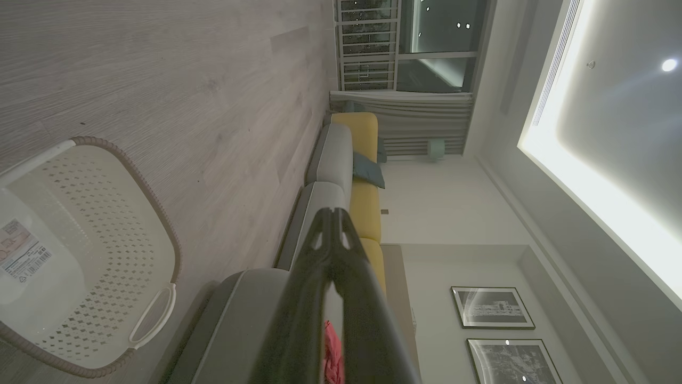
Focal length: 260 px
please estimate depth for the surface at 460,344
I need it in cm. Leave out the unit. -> 223.0
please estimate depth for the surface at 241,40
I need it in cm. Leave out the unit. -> 109.5
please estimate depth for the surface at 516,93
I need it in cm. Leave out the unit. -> 374.9
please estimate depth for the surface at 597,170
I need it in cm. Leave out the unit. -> 266.5
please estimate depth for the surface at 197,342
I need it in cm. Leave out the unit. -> 64.3
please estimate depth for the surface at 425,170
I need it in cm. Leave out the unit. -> 423.3
